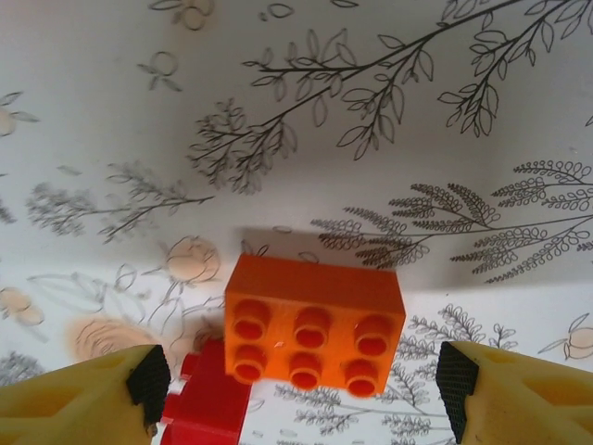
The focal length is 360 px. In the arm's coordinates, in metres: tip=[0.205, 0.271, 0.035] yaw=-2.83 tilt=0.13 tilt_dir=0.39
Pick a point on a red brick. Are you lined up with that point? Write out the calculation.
Red brick: pixel (208, 403)
Where the gripper would land: (305, 351)
Gap right in the image ≈ -0.029 m
Gap up in the image ≈ -0.023 m
Image right, in the arm's axes = (cos(yaw), sin(yaw)) = (cos(-2.83), sin(-2.83)) = (-0.952, -0.307)
Image up, in the arm's axes = (-sin(yaw), cos(yaw)) = (0.307, -0.952)
Move = gap right × image right + gap up × image up = -0.029 × (-0.952, -0.307) + (-0.023) × (0.307, -0.952) = (0.021, 0.031) m
Goal = tip + move = (0.205, 0.271) + (0.021, 0.031) = (0.226, 0.302) m
Distance to move = √(0.021² + 0.031²) = 0.037 m
Lined up (within 0.02 m)? 0.037 ≥ 0.02, so no
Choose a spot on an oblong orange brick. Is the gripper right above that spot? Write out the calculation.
Oblong orange brick: pixel (314, 324)
Where the gripper would land: (305, 351)
Gap right in the image ≈ 0.002 m
Gap up in the image ≈ 0.010 m
Image right, in the arm's axes = (cos(yaw), sin(yaw)) = (cos(-2.83), sin(-2.83)) = (-0.952, -0.307)
Image up, in the arm's axes = (-sin(yaw), cos(yaw)) = (0.307, -0.952)
Move = gap right × image right + gap up × image up = 0.002 × (-0.952, -0.307) + 0.010 × (0.307, -0.952) = (0.001, -0.010) m
Goal = tip + move = (0.205, 0.271) + (0.001, -0.010) = (0.206, 0.261) m
Distance to move = √(0.001² + (-0.010)²) = 0.010 m
Lined up (within 0.02 m)? 0.010 < 0.02, so yes
